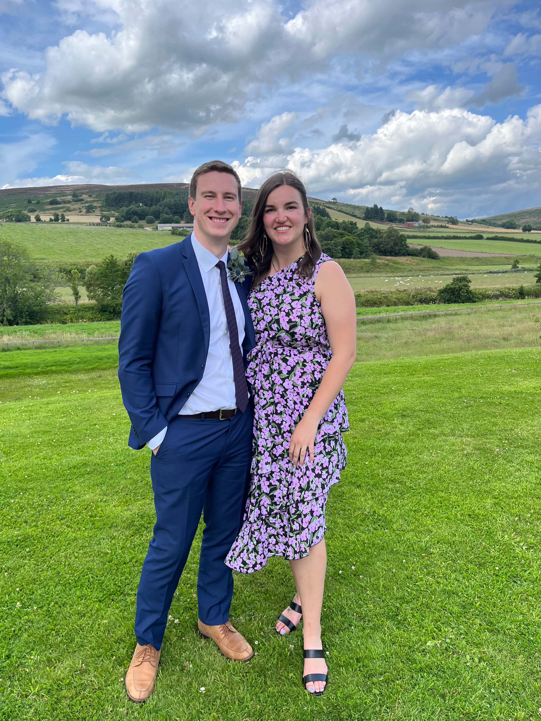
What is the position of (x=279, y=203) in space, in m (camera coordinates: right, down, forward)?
(0.06, -1.00, 2.78)

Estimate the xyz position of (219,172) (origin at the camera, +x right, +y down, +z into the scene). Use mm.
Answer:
(-322, -1177, 2721)

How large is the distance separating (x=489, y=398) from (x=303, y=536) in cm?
707

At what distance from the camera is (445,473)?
219 inches

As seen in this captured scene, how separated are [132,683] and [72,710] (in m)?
0.36

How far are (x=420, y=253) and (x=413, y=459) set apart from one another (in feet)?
255

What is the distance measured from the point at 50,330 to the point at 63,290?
1172 inches

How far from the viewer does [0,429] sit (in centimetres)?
799

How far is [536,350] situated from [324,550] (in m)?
13.0

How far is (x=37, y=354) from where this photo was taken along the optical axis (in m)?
19.6

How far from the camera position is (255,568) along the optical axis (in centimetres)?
296

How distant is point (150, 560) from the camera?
9.07 feet

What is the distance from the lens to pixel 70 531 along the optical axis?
4582 millimetres

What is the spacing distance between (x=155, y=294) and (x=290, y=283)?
85 centimetres

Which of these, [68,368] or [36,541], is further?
[68,368]

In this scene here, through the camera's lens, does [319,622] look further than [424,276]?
No

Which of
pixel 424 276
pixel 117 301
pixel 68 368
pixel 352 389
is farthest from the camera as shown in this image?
pixel 424 276

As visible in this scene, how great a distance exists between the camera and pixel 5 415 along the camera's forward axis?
9.14 m

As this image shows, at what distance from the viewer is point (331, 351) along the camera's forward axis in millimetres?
2828

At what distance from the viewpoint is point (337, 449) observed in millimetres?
2990

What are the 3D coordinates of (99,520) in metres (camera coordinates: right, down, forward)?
(-1.89, 1.77, 4.79)

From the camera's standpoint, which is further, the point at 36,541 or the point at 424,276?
the point at 424,276

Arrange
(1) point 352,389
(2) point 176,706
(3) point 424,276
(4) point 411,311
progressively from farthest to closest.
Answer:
1. (3) point 424,276
2. (4) point 411,311
3. (1) point 352,389
4. (2) point 176,706
